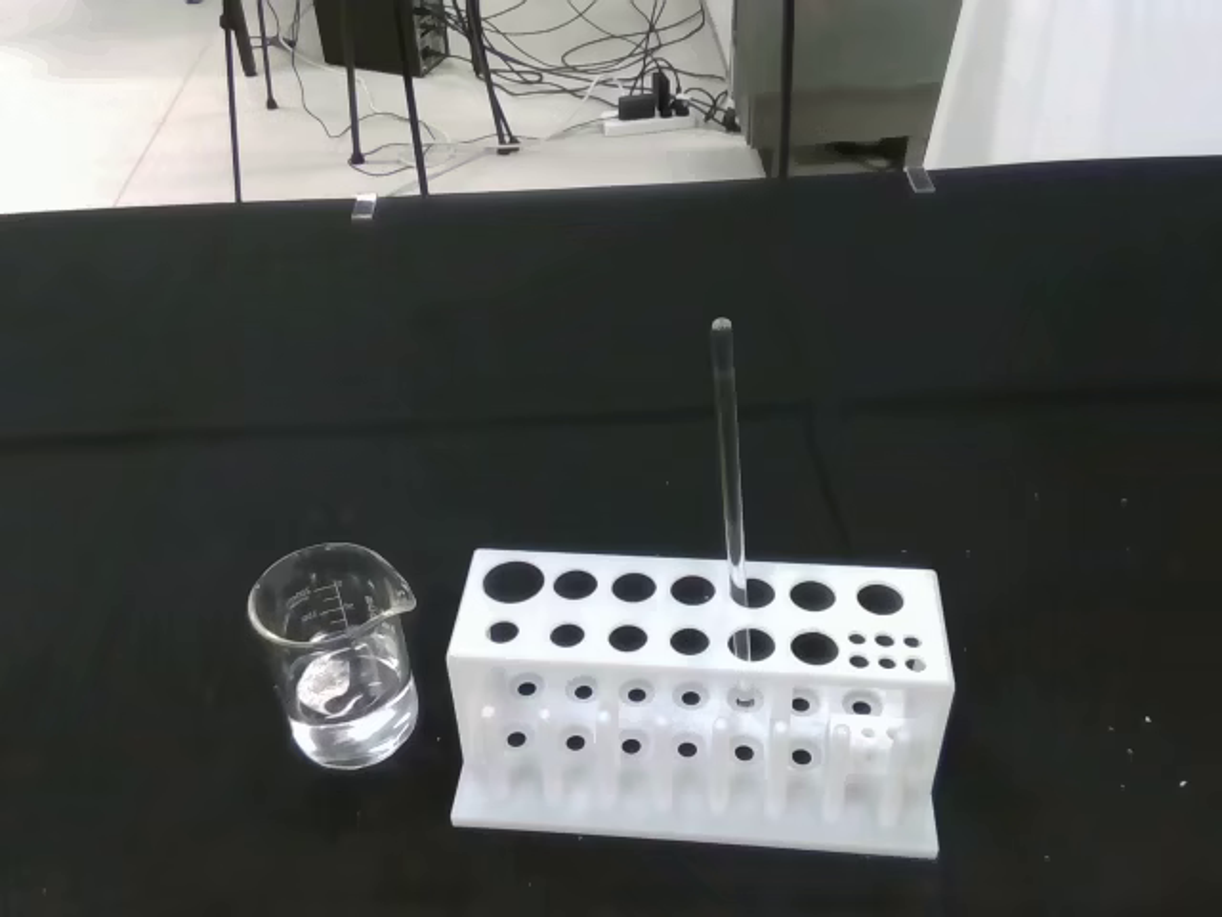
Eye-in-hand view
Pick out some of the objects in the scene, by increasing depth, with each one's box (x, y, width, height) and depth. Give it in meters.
glass stirring rod: [710, 317, 40, 344], 0.445 m
white test tube rack: [447, 550, 508, 308], 0.535 m
clear glass beaker: [248, 543, 170, 227], 0.599 m
clear plastic clip: [351, 193, 27, 29], 1.038 m
white power strip: [603, 115, 96, 23], 2.799 m

